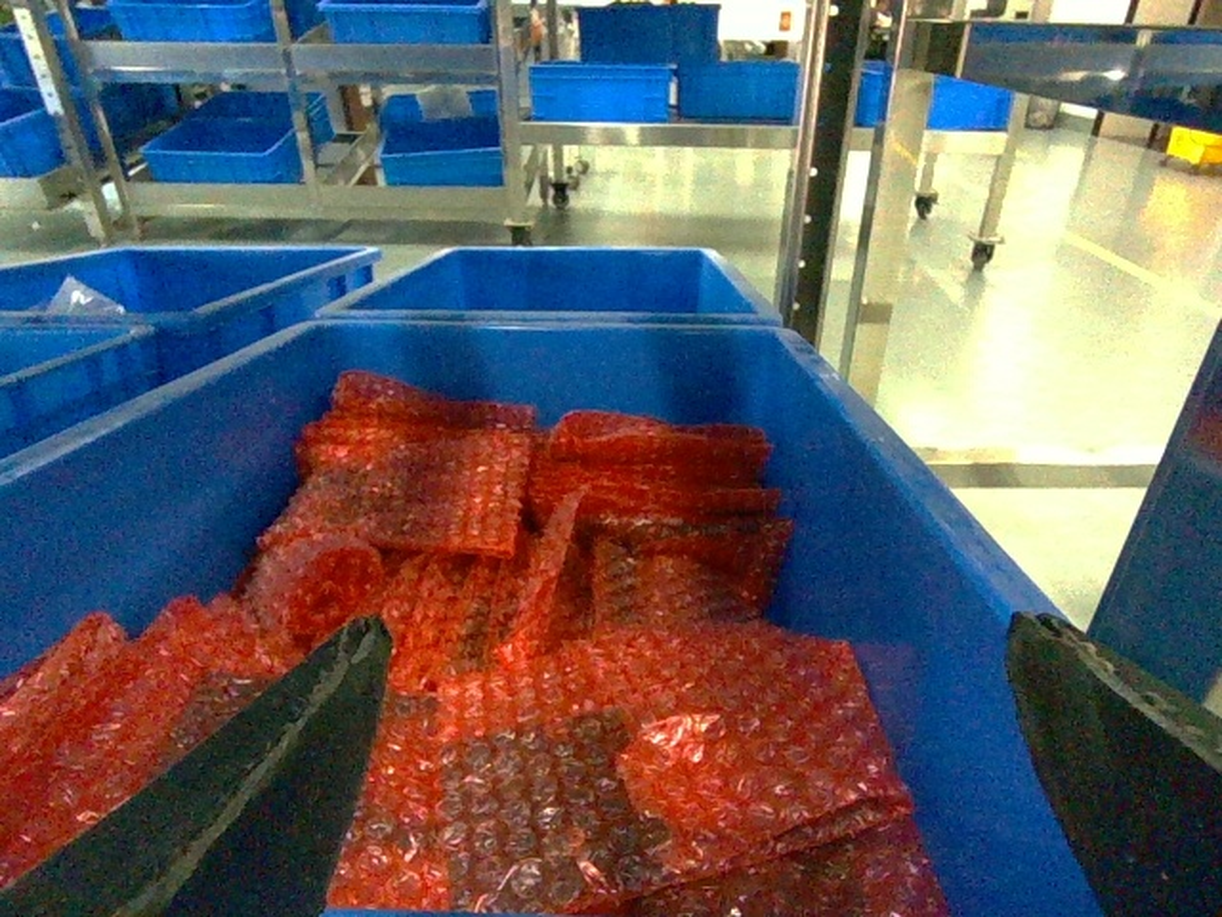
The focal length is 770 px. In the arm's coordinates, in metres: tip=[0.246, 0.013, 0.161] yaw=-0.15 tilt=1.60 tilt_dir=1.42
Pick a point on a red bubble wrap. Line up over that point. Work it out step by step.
Red bubble wrap: at (573, 707)
Spot straight below the gripper: below the picture
Gap right in the picture ≈ -0.027 m
Gap up in the picture ≈ 0.120 m
Picture right, in the arm's axes = (cos(yaw), sin(yaw)) = (cos(-0.15), sin(-0.15)) = (0.989, -0.149)
Picture up, in the arm's axes = (-sin(yaw), cos(yaw)) = (0.149, 0.989)
Move = gap right × picture right + gap up × picture up = -0.027 × (0.989, -0.149) + 0.120 × (0.149, 0.989) = (-0.009, 0.123) m
Goal = tip + move = (0.246, 0.013) + (-0.009, 0.123) = (0.237, 0.136) m
Length of the move = √((-0.009)² + 0.123²) = 0.123 m
Already lined up (within 0.02 m)? 0.123 ≥ 0.02, so no
